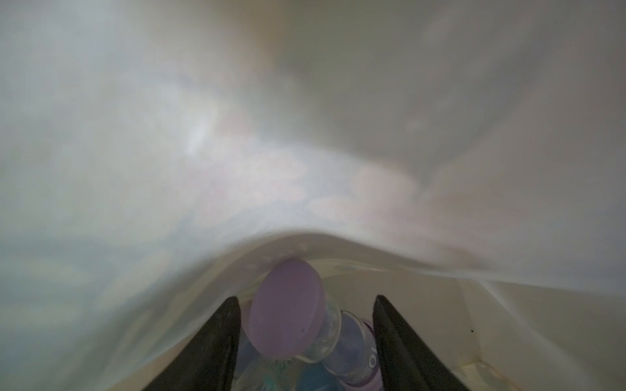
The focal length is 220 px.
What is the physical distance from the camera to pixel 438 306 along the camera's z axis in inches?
7.90

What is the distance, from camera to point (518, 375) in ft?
0.534

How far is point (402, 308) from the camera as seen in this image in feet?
0.653

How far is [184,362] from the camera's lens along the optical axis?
0.211ft

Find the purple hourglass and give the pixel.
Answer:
(287, 311)

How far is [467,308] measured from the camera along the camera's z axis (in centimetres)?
20.3

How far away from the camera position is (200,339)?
2.87 inches

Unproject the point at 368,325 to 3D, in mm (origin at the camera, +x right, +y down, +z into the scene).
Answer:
(47, 98, 170)

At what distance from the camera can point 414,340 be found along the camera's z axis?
0.073 m

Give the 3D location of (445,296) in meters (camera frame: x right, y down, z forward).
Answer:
(0.128, 0.092, 0.203)

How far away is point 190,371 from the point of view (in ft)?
0.201
